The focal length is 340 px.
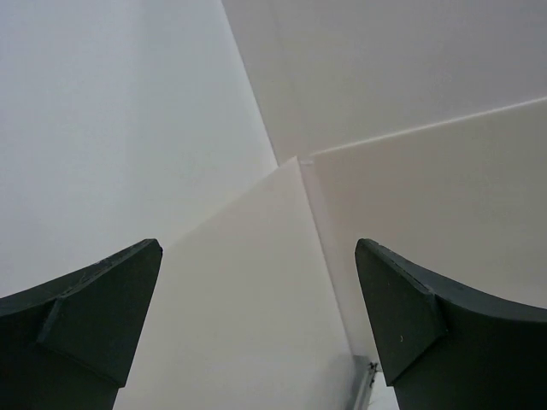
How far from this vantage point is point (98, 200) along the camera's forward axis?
0.390 meters

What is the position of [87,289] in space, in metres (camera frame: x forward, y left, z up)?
(0.089, 0.050, -0.021)

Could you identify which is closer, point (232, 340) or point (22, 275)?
point (22, 275)

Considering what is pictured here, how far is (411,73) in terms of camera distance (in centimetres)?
57.7

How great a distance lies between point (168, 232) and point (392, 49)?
482mm

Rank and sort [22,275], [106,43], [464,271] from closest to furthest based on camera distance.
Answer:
[22,275] < [106,43] < [464,271]

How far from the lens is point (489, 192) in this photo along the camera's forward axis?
1.891 feet

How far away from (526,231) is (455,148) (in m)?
0.186

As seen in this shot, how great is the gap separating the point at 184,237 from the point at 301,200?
35.3 cm

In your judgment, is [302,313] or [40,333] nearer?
[40,333]

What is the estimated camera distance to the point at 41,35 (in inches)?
14.00

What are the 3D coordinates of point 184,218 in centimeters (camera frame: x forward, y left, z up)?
(50.3, 13.8, -1.3)

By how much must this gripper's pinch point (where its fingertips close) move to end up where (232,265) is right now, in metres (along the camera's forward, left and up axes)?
(0.350, 0.059, -0.066)

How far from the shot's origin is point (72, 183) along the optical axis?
366 millimetres

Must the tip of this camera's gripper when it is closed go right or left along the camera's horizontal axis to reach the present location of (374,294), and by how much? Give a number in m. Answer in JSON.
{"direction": "right", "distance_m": 0.043}

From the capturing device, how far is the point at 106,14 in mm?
428

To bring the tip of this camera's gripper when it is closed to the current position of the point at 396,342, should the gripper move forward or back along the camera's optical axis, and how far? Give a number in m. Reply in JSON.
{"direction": "back", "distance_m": 0.045}

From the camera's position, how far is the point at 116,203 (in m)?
0.411

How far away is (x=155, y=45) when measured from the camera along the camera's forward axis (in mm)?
493

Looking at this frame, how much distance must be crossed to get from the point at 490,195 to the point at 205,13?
60.5 centimetres

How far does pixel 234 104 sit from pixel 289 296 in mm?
386

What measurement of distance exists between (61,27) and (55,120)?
11.1 centimetres

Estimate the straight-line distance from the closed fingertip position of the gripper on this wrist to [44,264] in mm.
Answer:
295

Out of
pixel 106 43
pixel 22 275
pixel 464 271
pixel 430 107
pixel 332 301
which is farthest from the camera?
pixel 332 301

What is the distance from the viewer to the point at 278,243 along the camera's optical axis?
2.036 feet

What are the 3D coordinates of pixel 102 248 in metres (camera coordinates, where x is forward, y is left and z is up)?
(0.388, 0.203, -0.045)

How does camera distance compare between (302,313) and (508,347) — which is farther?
(302,313)
